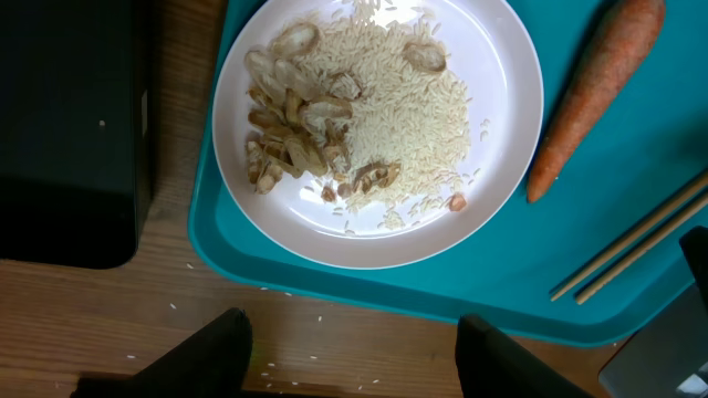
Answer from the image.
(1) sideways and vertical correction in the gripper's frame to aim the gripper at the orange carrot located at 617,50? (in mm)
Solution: 137 mm to the right, 61 mm up
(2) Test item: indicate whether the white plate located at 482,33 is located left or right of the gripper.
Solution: right
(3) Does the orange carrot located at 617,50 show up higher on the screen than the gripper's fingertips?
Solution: yes
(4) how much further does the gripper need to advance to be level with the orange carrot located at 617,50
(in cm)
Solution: around 13.1 cm
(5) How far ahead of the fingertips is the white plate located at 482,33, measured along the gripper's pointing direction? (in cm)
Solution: around 14.1 cm
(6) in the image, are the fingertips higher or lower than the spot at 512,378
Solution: higher
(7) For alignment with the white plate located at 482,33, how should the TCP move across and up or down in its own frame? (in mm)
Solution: 69 mm to the right, 68 mm up
